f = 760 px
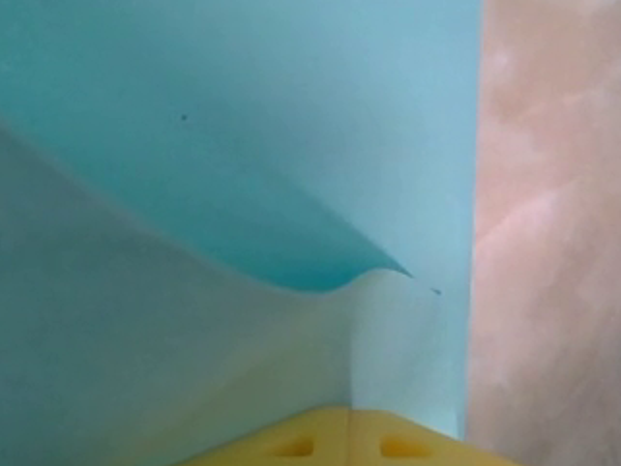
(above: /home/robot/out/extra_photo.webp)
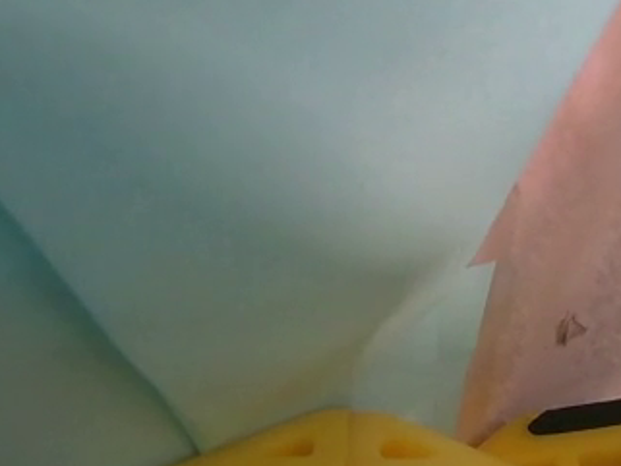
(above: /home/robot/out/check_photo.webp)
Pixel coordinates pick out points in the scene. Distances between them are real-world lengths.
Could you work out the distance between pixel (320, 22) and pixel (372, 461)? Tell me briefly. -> 4.3 cm
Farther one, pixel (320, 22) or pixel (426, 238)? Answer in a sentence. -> My answer is pixel (426, 238).
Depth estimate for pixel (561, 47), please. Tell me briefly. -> Around 9.8 cm.
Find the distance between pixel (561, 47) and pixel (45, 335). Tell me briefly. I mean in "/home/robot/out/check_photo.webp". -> Roughly 7.3 cm in a straight line.
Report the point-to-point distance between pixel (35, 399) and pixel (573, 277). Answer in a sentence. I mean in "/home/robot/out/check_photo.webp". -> That's roughly 9.3 cm.
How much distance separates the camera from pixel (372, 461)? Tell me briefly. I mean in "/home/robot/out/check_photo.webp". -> About 7.8 cm.
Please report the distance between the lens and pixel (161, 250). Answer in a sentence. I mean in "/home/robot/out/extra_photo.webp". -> It's roughly 6.8 cm from the lens.
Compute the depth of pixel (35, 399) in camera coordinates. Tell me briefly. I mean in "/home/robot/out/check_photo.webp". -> About 6.4 cm.
